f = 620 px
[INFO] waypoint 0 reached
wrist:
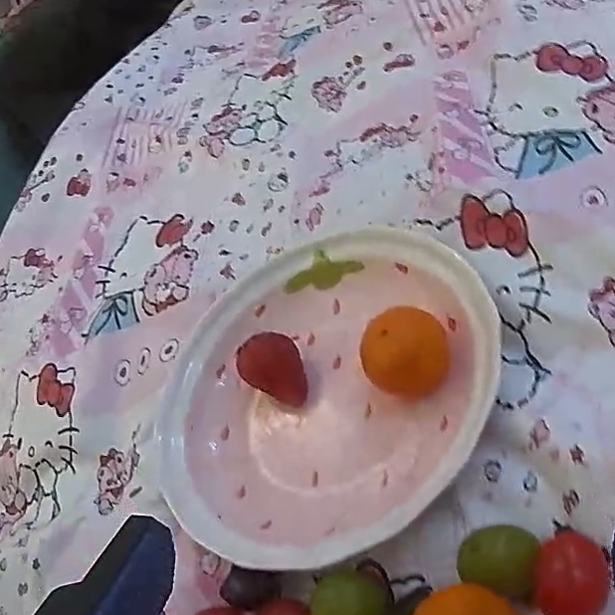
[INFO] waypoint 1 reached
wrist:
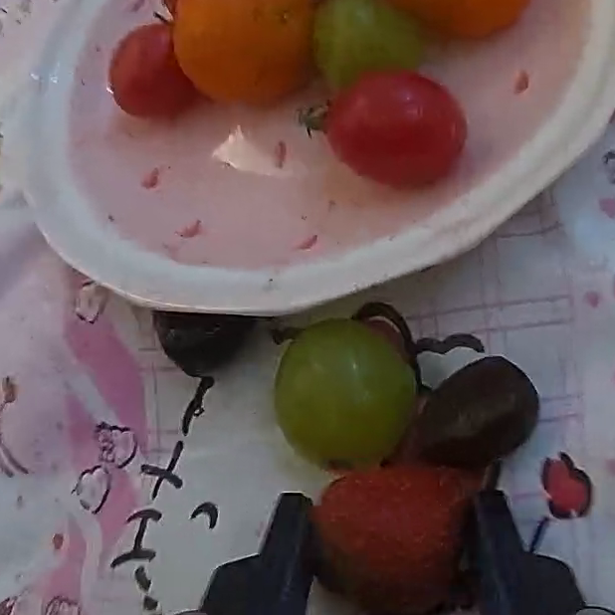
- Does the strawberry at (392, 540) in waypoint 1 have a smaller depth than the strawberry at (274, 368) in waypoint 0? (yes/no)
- yes
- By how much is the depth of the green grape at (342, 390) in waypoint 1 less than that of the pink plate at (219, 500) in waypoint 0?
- 180 mm
